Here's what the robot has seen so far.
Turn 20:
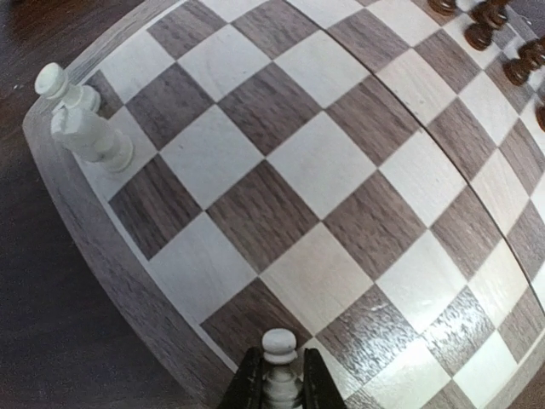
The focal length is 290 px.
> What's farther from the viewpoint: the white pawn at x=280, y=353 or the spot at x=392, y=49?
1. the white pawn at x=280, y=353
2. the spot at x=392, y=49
2
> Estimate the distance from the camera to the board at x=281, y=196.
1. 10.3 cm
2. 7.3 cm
1
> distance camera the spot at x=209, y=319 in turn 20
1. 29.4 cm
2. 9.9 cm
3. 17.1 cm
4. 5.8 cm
2
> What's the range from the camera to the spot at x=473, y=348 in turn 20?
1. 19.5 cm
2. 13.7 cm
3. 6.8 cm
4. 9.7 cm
4
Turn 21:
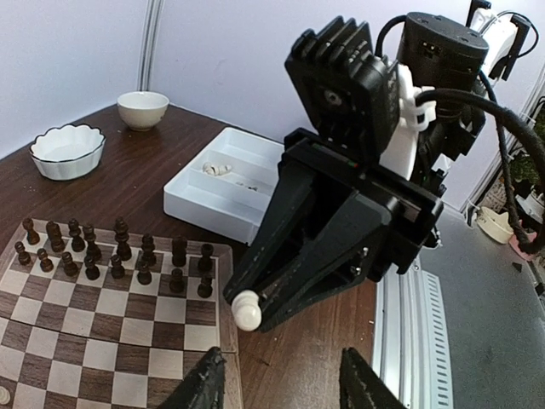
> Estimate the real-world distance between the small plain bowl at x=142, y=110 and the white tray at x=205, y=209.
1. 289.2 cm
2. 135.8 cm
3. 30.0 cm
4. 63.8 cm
3
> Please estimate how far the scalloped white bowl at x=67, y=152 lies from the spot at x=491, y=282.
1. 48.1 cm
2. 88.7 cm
2
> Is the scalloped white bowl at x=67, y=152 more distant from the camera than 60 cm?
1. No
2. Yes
1
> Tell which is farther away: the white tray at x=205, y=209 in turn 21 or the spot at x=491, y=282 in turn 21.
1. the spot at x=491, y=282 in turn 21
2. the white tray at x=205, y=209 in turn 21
1
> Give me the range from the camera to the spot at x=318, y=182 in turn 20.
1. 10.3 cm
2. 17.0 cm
1
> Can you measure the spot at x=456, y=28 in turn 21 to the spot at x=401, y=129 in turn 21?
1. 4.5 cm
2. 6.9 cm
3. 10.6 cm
3
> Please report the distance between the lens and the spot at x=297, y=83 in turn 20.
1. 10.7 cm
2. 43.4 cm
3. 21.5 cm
1
